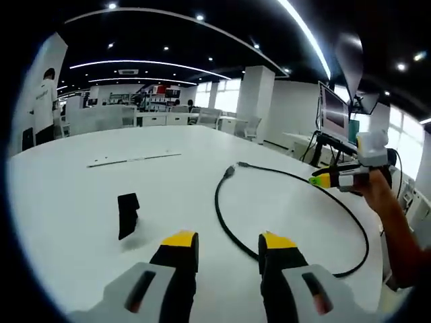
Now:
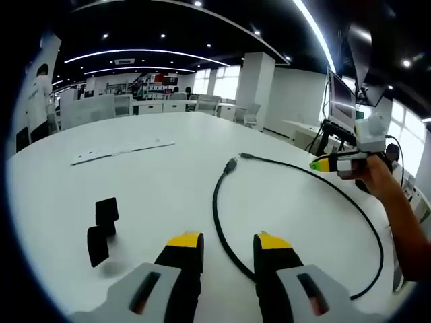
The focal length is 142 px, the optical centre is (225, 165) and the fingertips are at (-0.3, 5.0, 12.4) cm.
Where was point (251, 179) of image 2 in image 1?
[248, 183]
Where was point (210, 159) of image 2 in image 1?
[213, 168]
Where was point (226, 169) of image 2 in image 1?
[226, 174]
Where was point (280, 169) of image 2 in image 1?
[274, 176]
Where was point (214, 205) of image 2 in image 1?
[216, 205]
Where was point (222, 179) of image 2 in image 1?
[222, 183]
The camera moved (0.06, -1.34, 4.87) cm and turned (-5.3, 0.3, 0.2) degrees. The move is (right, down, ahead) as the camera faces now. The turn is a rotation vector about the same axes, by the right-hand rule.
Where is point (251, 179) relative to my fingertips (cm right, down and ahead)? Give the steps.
Same point in image 1: (248, 183)
Lens distortion: small
With the camera's turn undone = (248, 183) rotated by (5.3, -0.3, -0.2) degrees = (247, 170)
Parallax in y = 170 − 179 = -9 px, too small to triangulate
Depth by eye ≈ 24.9 cm
Right of the camera = (x − centre x) × depth ÷ focal length = (251 − 225) × 24.9 ÷ 142 = 4.6 cm
Down from the camera = (y − centre y) × depth ÷ focal length = (179 − 165) × 24.9 ÷ 142 = 2.5 cm
From the fingertips = (right, down, depth) − fingertips = (4.6, 2.5, 24.9) − (-0.3, 5.0, 12.4) = (4.9, -2.5, 12.5) cm
Is that point where the fingertips would close? no
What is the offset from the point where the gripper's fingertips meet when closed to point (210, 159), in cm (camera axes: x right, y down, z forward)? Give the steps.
Same point in image 1: (213, 168)
Lens distortion: small
With the camera's turn undone = (213, 168) rotated by (5.3, -0.3, -0.2) degrees = (212, 155)
Parallax in y = 155 − 159 = -4 px, too small to triangulate
Depth by eye ≈ 29.5 cm
Right of the camera = (x − centre x) × depth ÷ focal length = (210 − 225) × 29.5 ÷ 142 = -3.1 cm
Down from the camera = (y − centre y) × depth ÷ focal length = (159 − 165) × 29.5 ÷ 142 = -1.2 cm
From the fingertips = (right, down, depth) − fingertips = (-3.1, -1.2, 29.5) − (-0.3, 5.0, 12.4) = (-2.8, -6.2, 17.1) cm
Is that point where the fingertips would close? no
